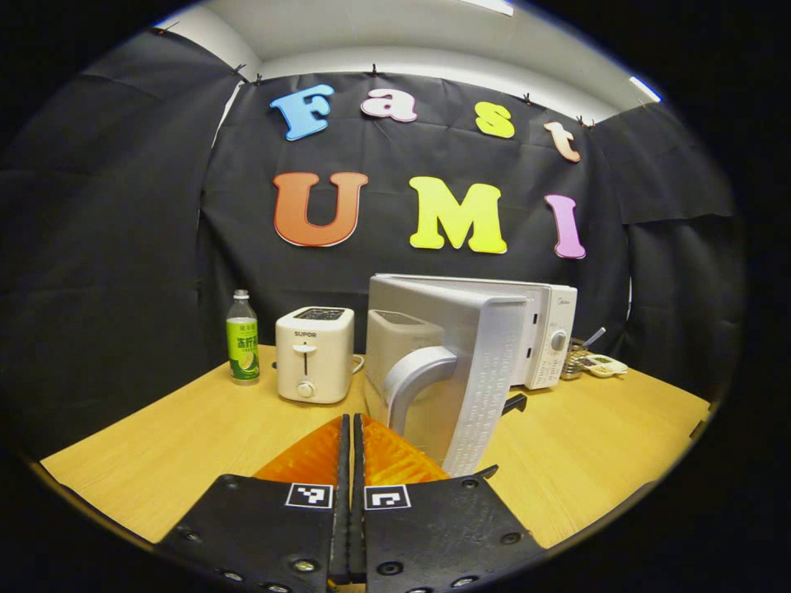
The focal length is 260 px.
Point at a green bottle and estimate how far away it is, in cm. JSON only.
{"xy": [242, 322], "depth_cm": 43.2}
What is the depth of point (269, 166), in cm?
73.8
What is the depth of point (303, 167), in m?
0.753
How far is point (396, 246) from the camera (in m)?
0.775
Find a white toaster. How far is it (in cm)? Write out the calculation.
Pixel: (315, 328)
Endpoints: (277, 353), (352, 356)
Size in pixels = sqrt((352 - 277)^2 + (356 - 353)^2) = 75 px
Actual size: about 12.0 cm
Depth = focal length * actual size / size in pixels = 260 * 12.0 / 75 = 41.6 cm
